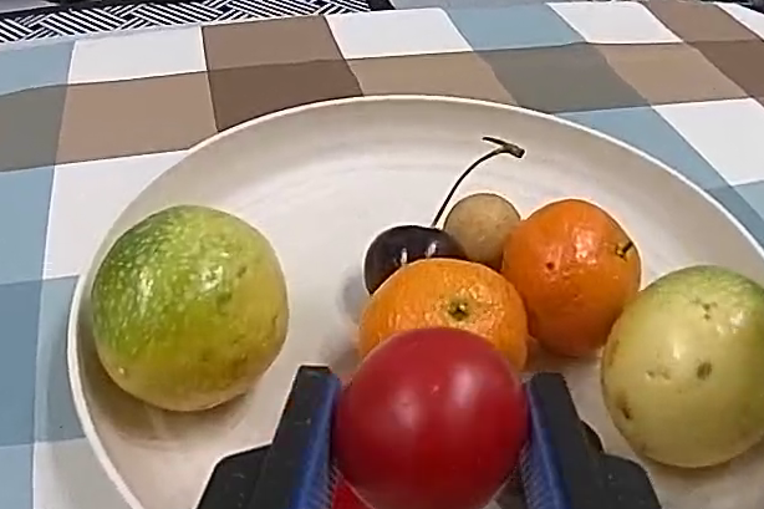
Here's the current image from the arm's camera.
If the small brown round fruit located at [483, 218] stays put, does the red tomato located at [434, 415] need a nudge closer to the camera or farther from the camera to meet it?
Farther
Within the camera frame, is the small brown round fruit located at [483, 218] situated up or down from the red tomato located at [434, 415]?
Up
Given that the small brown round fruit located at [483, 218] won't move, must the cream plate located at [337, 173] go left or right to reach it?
Right
